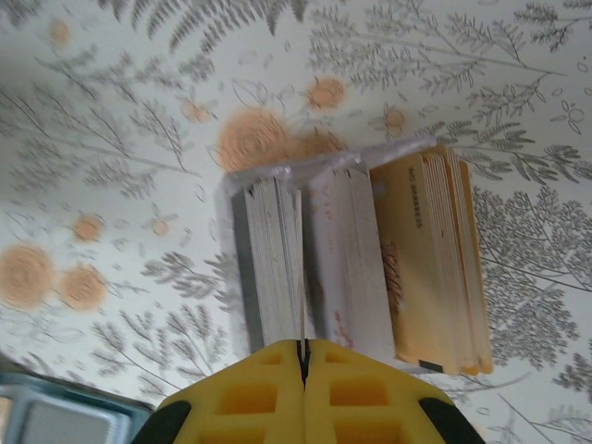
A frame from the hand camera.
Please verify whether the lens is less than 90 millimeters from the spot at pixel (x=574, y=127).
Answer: No
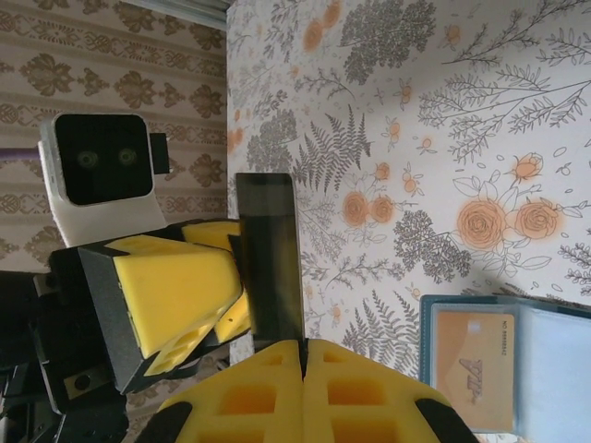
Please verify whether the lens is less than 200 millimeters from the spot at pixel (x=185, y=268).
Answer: Yes
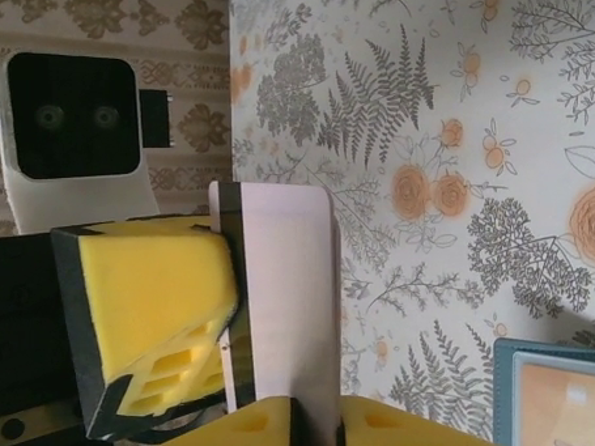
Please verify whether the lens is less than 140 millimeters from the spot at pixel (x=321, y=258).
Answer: Yes
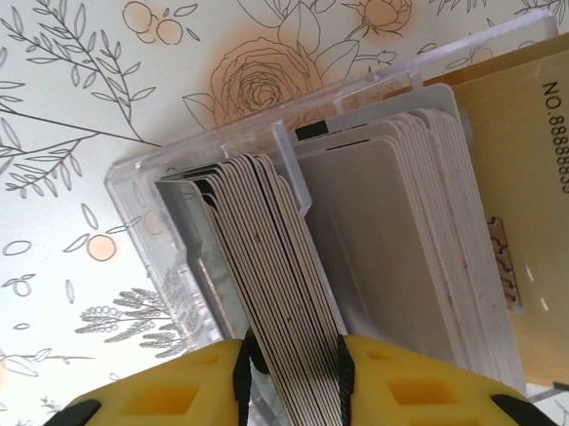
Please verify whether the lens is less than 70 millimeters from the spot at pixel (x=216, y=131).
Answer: No
